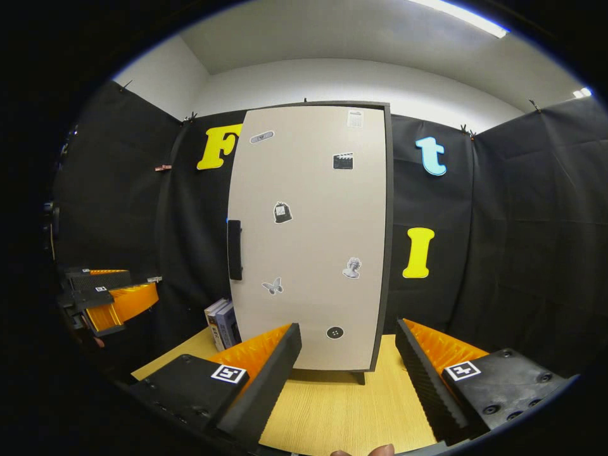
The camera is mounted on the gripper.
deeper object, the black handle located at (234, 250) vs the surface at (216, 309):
the surface at (216, 309)
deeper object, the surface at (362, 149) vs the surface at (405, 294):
the surface at (405, 294)
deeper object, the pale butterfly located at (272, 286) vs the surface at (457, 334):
the surface at (457, 334)
